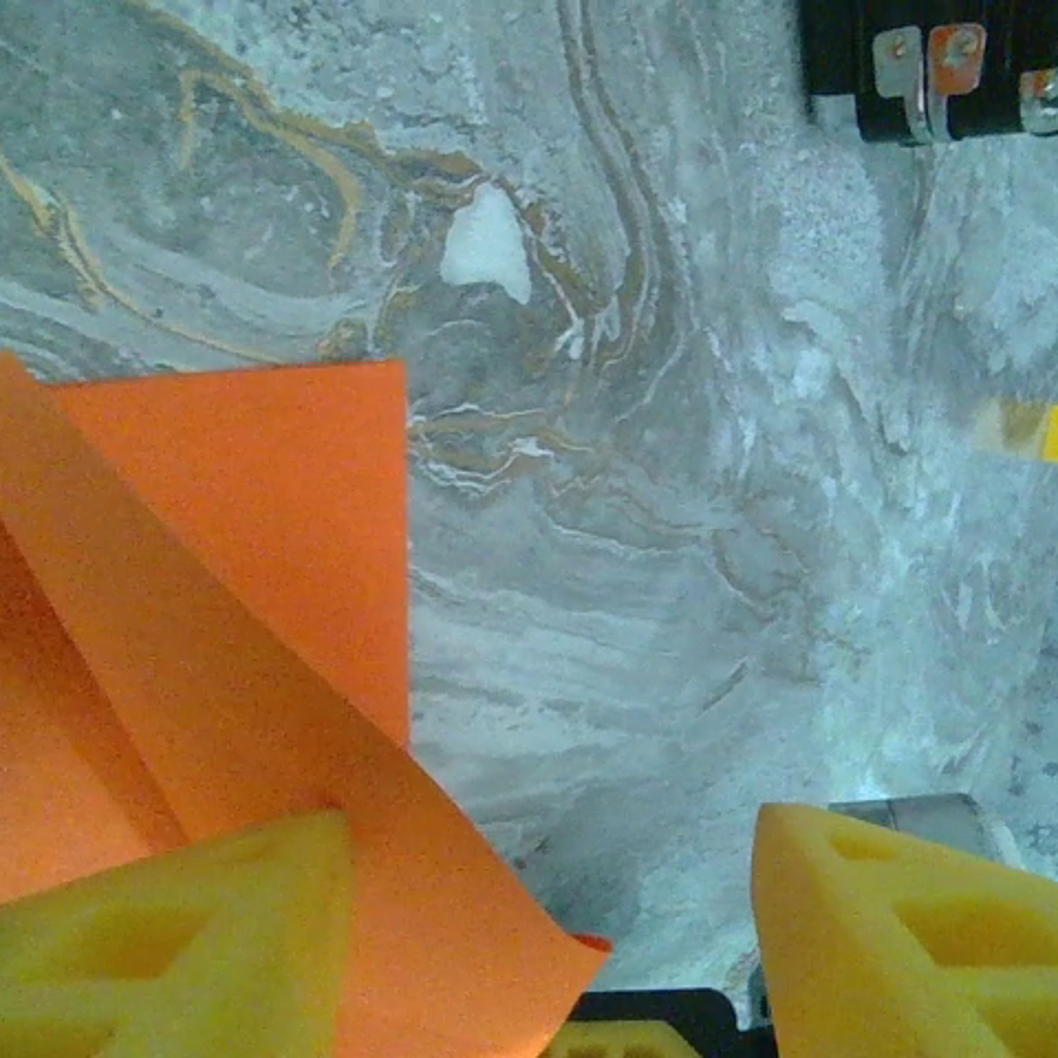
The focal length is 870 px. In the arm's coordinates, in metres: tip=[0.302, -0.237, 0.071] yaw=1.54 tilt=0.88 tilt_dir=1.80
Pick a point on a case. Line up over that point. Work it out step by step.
Case: at (968, 45)
Where the gripper would land: (494, 826)
Error right in the image ≈ 0.149 m
Error up in the image ≈ 0.112 m
Image right, in the arm's axes = (cos(yaw), sin(yaw)) = (cos(1.54), sin(1.54)) = (0.031, 1.000)
Image up, in the arm's axes = (-sin(yaw), cos(yaw)) = (-1.000, 0.031)
Move = error right × image right + error up × image up = 0.149 × (0.031, 1.000) + 0.112 × (-1.000, 0.031) = (-0.107, 0.152) m
Target = tip + move = (0.302, -0.237) + (-0.107, 0.152) = (0.195, -0.085) m
Length of the move = √((-0.107)² + 0.152²) = 0.186 m
Lined up before the move (within 0.02 m)? 0.186 ≥ 0.02, so no
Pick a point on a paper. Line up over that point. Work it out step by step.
Paper: at (89, 620)
Where the gripper would land: (494, 826)
Error right in the image ≈ -0.030 m
Error up in the image ≈ 0.027 m
Image right, in the arm's axes = (cos(yaw), sin(yaw)) = (cos(1.54), sin(1.54)) = (0.031, 1.000)
Image up, in the arm's axes = (-sin(yaw), cos(yaw)) = (-1.000, 0.031)
Move = error right × image right + error up × image up = -0.030 × (0.031, 1.000) + 0.027 × (-1.000, 0.031) = (-0.028, -0.029) m
Target = tip + move = (0.302, -0.237) + (-0.028, -0.029) = (0.274, -0.266) m
Length of the move = √((-0.028)² + (-0.029)²) = 0.040 m
Lined up before the move (within 0.02 m)? 0.040 ≥ 0.02, so no
